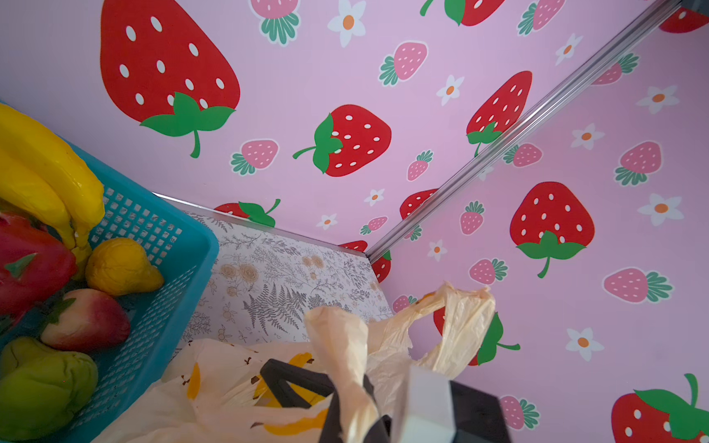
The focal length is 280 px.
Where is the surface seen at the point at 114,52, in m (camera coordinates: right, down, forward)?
(-0.306, -0.201, 0.357)

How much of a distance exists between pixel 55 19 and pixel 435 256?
0.858m

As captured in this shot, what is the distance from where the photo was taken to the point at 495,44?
569 mm

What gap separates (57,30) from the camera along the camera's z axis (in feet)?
1.063

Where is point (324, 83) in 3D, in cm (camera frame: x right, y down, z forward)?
(-5.4, -22.6, 49.5)

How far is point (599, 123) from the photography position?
67.0 centimetres

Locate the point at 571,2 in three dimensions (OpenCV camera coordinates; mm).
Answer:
(429, -405, 562)

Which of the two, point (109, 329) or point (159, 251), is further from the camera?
point (159, 251)

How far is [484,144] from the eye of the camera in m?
0.797

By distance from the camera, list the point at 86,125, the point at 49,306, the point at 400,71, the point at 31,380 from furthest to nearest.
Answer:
the point at 400,71
the point at 86,125
the point at 49,306
the point at 31,380

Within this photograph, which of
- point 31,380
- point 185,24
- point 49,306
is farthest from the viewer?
point 185,24

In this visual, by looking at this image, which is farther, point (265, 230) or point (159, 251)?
point (265, 230)

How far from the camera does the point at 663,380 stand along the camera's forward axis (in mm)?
511

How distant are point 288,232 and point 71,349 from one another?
1.598 ft

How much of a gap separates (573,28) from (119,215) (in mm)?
900

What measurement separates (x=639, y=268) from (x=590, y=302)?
0.352 feet

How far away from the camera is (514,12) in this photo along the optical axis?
53.5cm

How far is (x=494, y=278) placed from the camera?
2.411ft

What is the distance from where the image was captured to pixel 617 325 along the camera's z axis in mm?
567

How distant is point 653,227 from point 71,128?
1036 millimetres

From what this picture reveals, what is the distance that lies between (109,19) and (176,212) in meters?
0.224

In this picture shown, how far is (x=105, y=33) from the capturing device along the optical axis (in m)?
0.342

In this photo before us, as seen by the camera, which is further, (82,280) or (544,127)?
(544,127)
